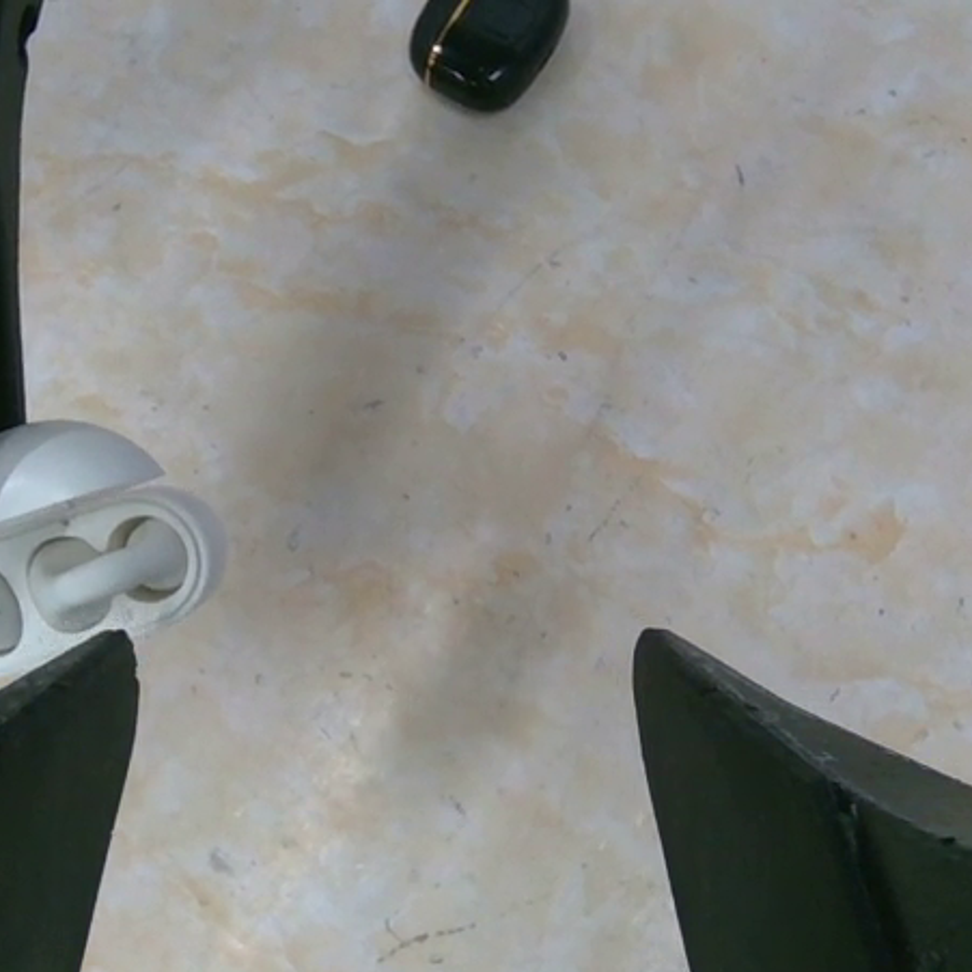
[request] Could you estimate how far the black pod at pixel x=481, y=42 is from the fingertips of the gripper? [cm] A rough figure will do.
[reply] about 24 cm
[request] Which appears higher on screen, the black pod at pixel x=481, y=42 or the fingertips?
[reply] the black pod at pixel x=481, y=42
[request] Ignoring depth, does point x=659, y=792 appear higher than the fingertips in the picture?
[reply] no
